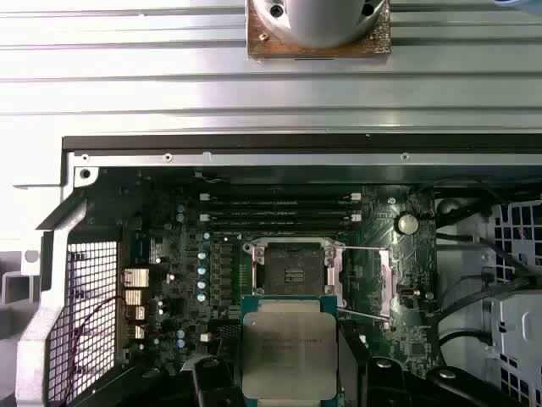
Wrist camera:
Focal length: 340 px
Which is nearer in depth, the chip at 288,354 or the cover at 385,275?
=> The chip.
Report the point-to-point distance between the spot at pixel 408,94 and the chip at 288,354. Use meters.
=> 0.324 meters.
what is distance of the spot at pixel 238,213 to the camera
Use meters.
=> 0.341 meters.
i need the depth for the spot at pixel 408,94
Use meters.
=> 0.369 meters.
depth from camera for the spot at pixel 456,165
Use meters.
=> 0.193 meters.
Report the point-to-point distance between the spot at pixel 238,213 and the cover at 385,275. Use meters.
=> 0.151 meters.
